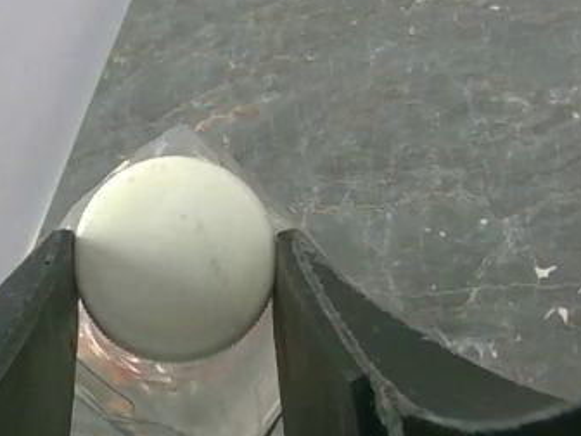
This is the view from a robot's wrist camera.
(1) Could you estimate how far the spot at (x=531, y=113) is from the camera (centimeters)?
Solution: 46.1 centimeters.
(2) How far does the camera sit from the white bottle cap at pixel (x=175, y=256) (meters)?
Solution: 0.136 meters.
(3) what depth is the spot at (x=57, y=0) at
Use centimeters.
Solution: 79.4 centimeters.
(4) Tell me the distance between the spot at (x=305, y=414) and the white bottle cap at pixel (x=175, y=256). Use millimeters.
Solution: 42 millimeters.
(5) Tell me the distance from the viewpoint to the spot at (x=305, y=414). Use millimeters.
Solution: 107 millimeters.
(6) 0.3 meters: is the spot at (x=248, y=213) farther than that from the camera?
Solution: No.
